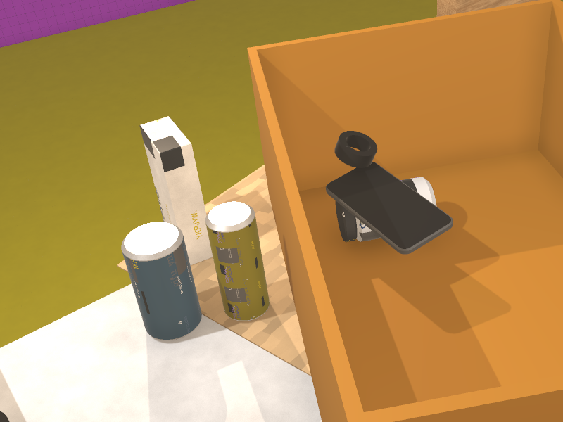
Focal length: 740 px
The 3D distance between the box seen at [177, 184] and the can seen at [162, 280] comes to 140 millimeters.
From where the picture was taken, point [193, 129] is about 2891 millimeters away.
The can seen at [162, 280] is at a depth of 777 millimeters.
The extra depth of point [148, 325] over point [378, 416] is 382 millimeters.
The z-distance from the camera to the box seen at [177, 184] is 871 millimeters.
